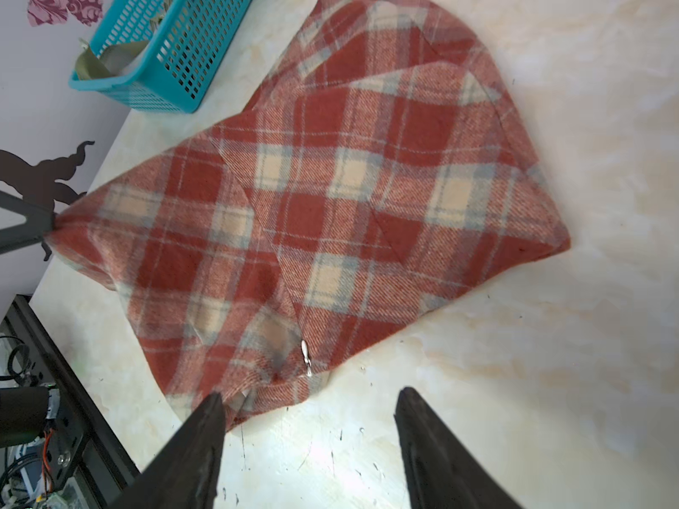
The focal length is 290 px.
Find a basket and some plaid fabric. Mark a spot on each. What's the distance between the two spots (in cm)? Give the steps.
Basket: at (166, 85), depth ≈ 41.1 cm
Plaid fabric: at (351, 202), depth ≈ 25.3 cm
Difference in the image plane ≈ 30.3 cm
Depth difference = 41.1 - 25.3 = 15.8 cm
Total distance = sqrt(difference in the image plane^2 + depth difference^2) = sqrt(30.3^2 + 15.8^2) = 34.2 cm
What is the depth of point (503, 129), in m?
0.209
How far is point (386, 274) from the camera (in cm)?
23.0
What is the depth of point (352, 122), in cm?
25.8
